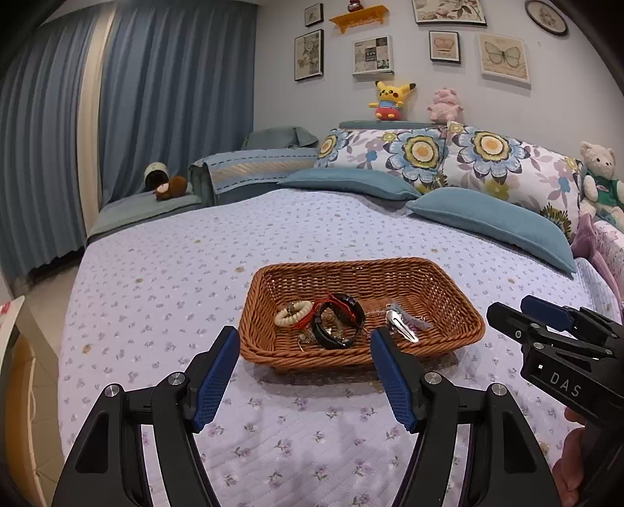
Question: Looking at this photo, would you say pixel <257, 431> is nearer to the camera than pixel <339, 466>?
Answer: No.

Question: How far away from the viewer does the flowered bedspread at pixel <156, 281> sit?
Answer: The flowered bedspread at pixel <156, 281> is at a depth of 421 mm.

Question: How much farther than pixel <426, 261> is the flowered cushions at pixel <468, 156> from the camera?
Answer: Seen from the camera, the flowered cushions at pixel <468, 156> lies further off than pixel <426, 261> by about 376 mm.

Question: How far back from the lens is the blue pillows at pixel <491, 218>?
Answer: The blue pillows at pixel <491, 218> is at a depth of 575 mm.

